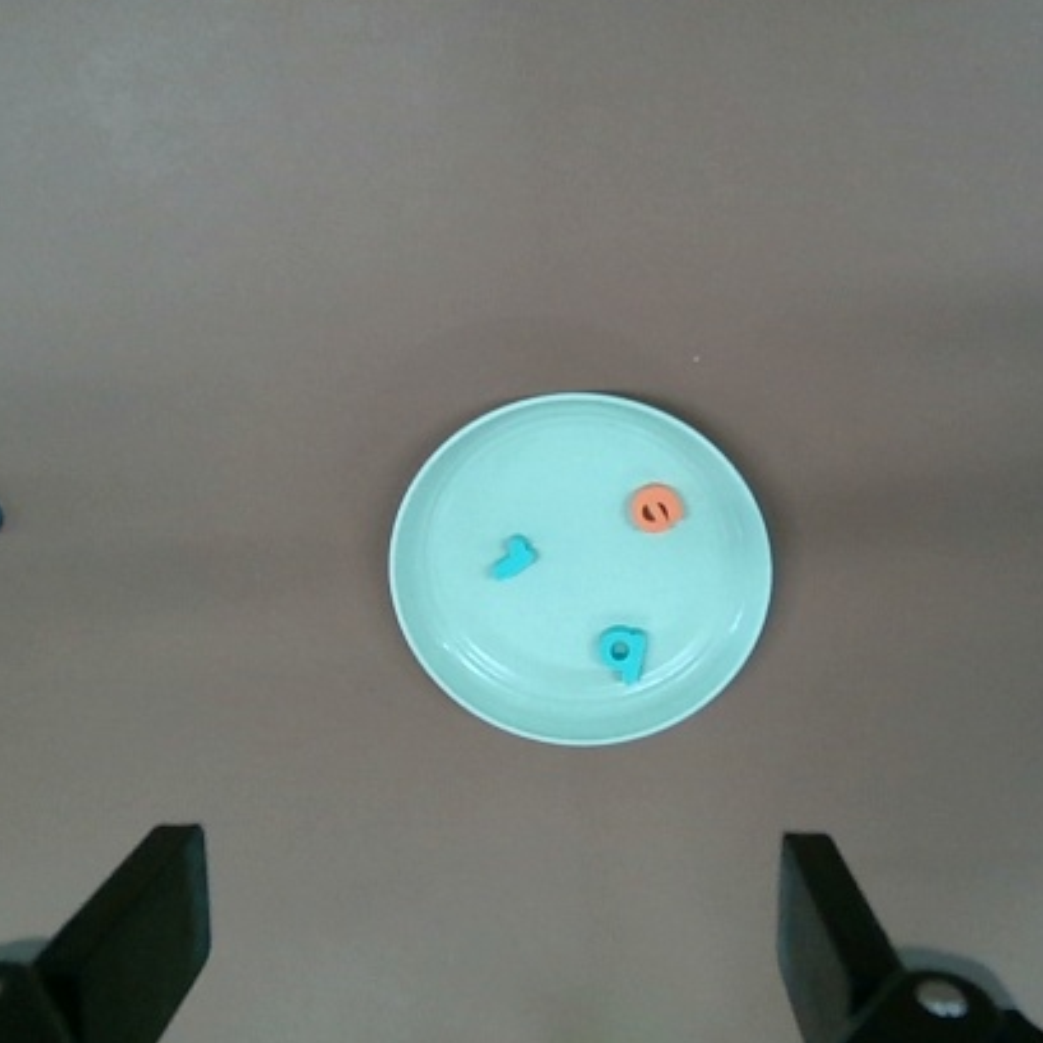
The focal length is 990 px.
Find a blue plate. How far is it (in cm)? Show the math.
Position in the image: (547, 467)
Endpoints: (391, 568), (771, 568)
Apparent size = 771 - 391 = 380 px
Real size: about 19.9 cm
Distance = focal length * real size / apparent size = 990 * 19.9 / 380 = 51.8 cm
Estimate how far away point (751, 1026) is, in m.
0.636
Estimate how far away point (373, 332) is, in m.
0.504
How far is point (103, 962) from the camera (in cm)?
11.6
